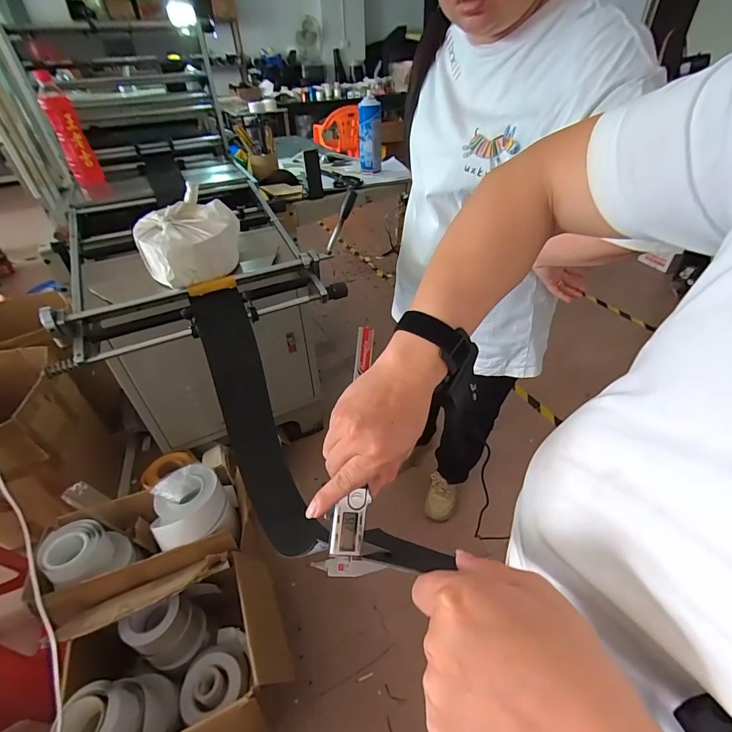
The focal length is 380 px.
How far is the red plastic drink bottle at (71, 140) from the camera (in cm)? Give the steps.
Endpoints: (39, 68), (99, 196)
True size ≈ 34.2 cm
Size in pixels = √((99 − 39)² + (196 − 68)²) = 141 px
Depth = focal length × true size / size in pixels = 380 × 34.2 / 141 = 92.2 cm
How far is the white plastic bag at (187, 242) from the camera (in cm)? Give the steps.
Endpoints: (151, 276), (232, 211)
True size ≈ 18.0 cm
Size in pixels = √((232 − 151)² + (276 − 211)²) = 104 px
Depth = focal length × true size / size in pixels = 380 × 18.0 / 104 = 65.8 cm
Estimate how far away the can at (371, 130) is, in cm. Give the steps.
Endpoints: (369, 89), (371, 172)
True size ≈ 23.8 cm
Size in pixels = √((371 − 369)² + (172 − 89)²) = 83 px
Depth = focal length × true size / size in pixels = 380 × 23.8 / 83 = 109.0 cm
